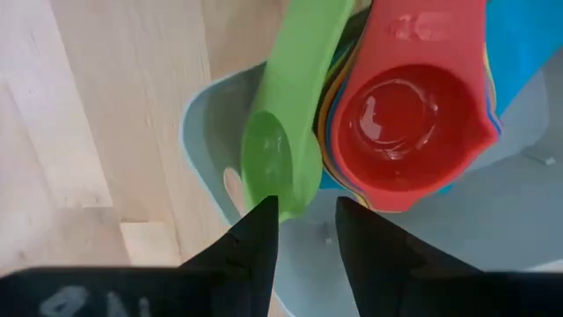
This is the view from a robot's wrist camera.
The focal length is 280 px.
Aligning the claw with the red measuring cup at [413, 130] in the gripper frame takes 5.2 centimetres right and 2.2 centimetres up.
The axial distance from the jaws to the red measuring cup at [413, 130] is 3.2 centimetres.
